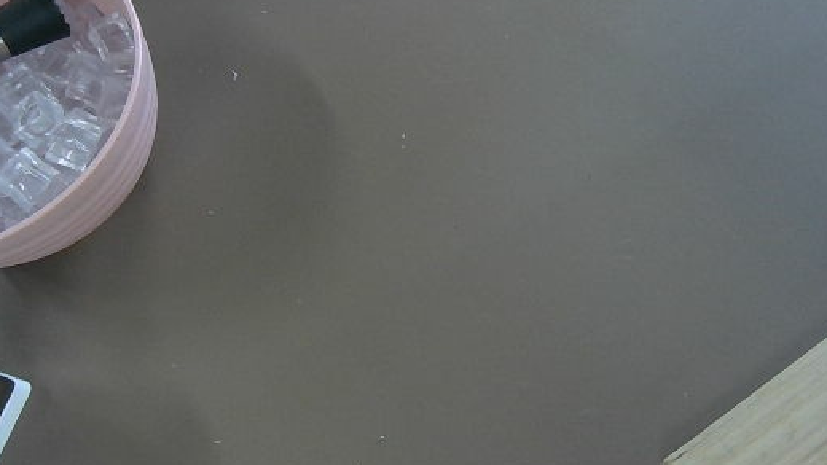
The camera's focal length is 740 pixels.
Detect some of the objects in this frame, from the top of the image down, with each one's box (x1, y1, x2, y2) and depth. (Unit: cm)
- clear ice cube: [86, 13, 135, 73], 42.6 cm
- clear ice cube: [14, 91, 64, 148], 41.1 cm
- clear ice cube: [45, 119, 102, 172], 39.3 cm

